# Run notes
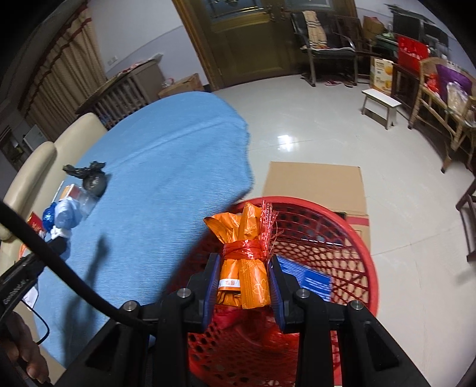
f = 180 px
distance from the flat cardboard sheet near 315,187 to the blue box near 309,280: 0.214 m
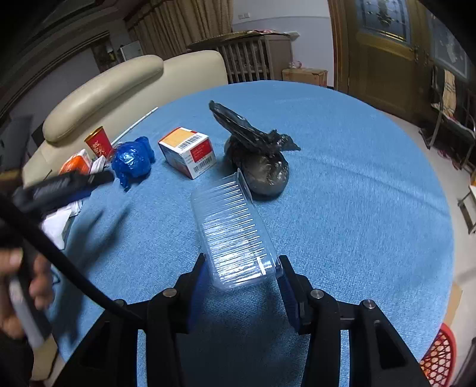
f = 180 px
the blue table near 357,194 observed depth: 0.181 m
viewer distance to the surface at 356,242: 0.148 m
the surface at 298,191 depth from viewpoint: 0.199 m
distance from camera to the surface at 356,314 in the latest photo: 0.063 m
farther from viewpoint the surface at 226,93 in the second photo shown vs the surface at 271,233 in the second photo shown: the surface at 226,93 in the second photo shown
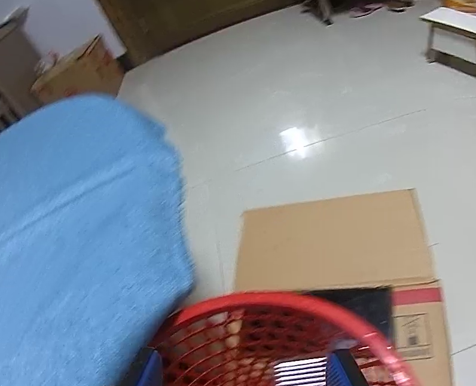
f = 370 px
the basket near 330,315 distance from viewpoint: 0.227 m
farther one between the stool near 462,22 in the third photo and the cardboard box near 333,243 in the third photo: the stool
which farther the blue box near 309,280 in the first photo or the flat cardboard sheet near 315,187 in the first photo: the flat cardboard sheet
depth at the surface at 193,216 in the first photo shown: 0.188 m
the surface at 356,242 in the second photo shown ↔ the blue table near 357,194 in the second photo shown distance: 0.064 m
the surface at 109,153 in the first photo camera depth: 0.410 m
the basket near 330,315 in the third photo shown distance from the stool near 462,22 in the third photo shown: 1.463 m
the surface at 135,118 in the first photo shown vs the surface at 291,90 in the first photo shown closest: the surface at 135,118 in the first photo shown
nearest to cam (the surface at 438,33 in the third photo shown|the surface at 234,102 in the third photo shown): the surface at 438,33 in the third photo shown
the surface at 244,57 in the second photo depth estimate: 1.488 m
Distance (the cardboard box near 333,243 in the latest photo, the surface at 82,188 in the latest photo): 0.284 m
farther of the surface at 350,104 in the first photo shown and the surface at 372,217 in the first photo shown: the surface at 350,104 in the first photo shown
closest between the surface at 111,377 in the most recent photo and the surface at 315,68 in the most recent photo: the surface at 111,377 in the most recent photo
